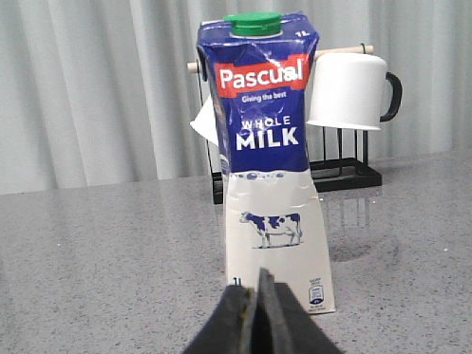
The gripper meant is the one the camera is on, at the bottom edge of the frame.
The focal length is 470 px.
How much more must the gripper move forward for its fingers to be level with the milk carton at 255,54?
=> Looks like 185 mm.
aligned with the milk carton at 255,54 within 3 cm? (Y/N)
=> N
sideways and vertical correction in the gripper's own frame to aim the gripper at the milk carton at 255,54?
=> It's 3 mm right and 60 mm up in the gripper's frame.
